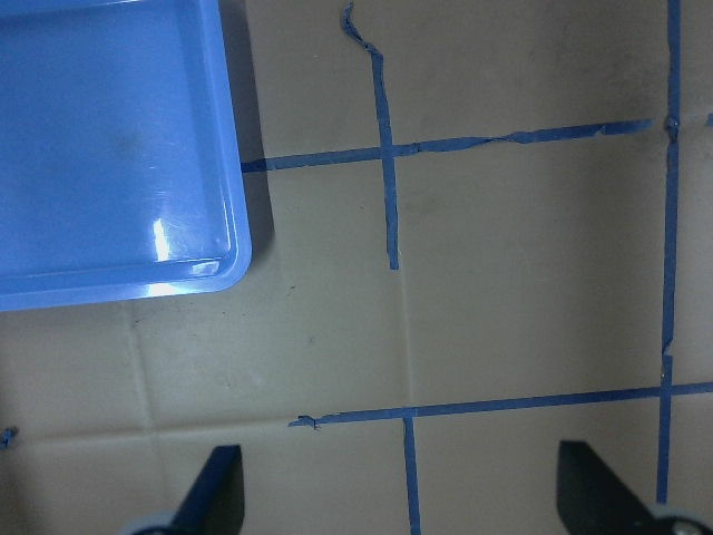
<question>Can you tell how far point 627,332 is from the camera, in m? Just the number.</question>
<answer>0.462</answer>
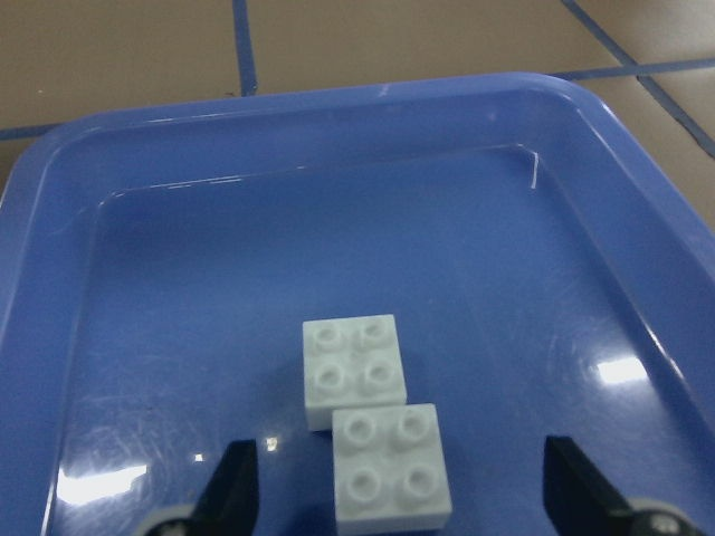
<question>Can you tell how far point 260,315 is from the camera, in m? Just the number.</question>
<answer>0.205</answer>
